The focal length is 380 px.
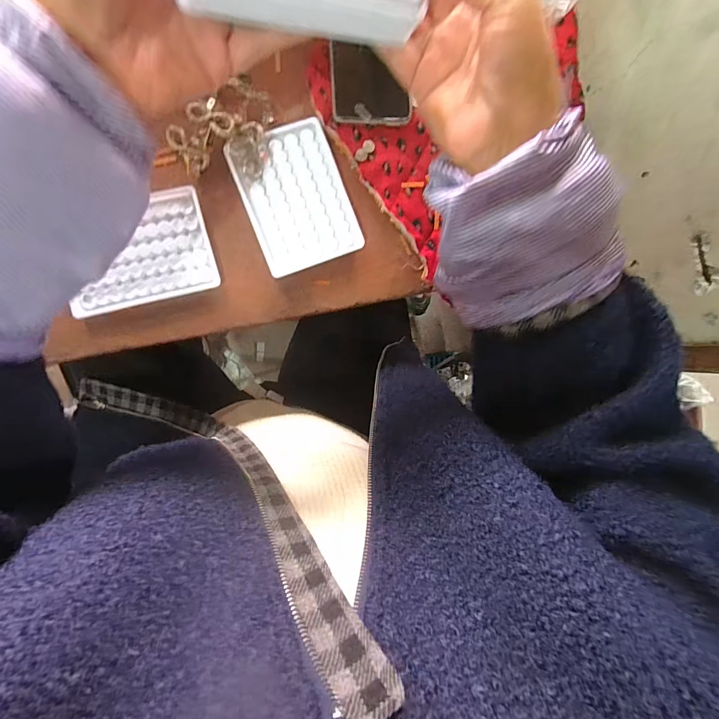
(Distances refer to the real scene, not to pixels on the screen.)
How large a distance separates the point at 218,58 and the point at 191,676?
1.065 ft

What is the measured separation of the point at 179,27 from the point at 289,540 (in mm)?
314

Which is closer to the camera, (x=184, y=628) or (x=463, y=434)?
(x=184, y=628)

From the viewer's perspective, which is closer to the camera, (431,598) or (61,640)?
(61,640)

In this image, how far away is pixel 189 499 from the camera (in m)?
0.229

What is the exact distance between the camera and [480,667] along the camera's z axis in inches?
7.28

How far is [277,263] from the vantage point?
36.6cm

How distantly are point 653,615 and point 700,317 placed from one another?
0.950 ft

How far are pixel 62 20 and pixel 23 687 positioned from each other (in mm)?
268

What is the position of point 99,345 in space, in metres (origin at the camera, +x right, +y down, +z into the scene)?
(-0.238, -0.013, 0.349)

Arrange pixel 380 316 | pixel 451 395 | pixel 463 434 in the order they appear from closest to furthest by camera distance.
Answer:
pixel 463 434 < pixel 451 395 < pixel 380 316

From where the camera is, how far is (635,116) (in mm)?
355

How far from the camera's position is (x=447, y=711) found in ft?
0.568

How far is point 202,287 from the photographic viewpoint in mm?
362

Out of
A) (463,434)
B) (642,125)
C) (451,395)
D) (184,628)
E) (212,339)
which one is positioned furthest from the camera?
(212,339)

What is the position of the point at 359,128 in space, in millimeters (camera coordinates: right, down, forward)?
(0, -226, 373)

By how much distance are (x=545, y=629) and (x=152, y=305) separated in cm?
37.5

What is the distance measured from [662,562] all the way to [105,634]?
279mm

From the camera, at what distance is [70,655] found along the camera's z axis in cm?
14.2

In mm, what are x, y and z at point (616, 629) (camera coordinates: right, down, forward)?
(112, 118, 167)

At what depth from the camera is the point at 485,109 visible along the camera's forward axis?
21.1 centimetres

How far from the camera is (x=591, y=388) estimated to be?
251mm
